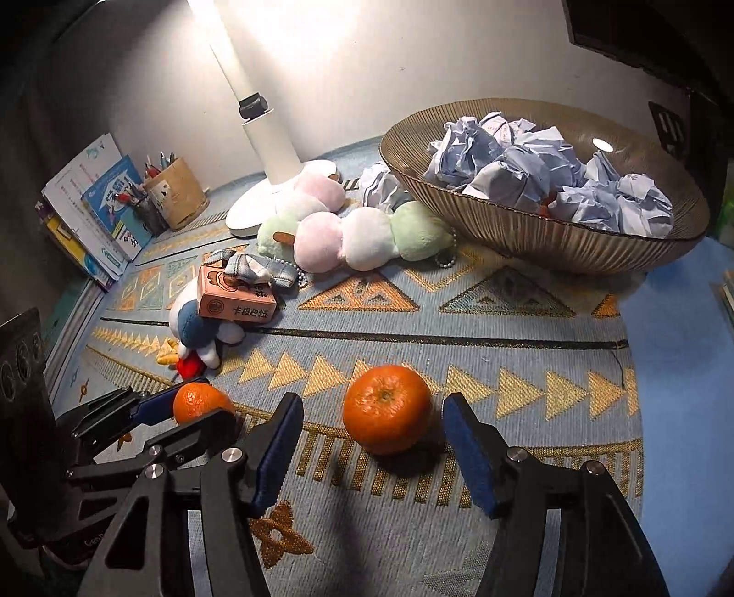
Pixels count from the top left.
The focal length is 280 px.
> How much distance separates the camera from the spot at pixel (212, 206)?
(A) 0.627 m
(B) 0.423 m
(B) 0.423 m
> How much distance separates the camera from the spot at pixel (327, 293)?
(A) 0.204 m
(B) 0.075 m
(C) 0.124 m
(A) 0.204 m
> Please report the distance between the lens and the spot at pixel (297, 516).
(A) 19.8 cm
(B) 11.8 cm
(B) 11.8 cm
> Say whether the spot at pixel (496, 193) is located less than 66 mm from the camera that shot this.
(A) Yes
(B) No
(B) No
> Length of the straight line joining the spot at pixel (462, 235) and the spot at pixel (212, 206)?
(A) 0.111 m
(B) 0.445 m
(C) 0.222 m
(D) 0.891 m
(B) 0.445 m
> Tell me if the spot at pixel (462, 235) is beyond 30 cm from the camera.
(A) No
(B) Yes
(A) No
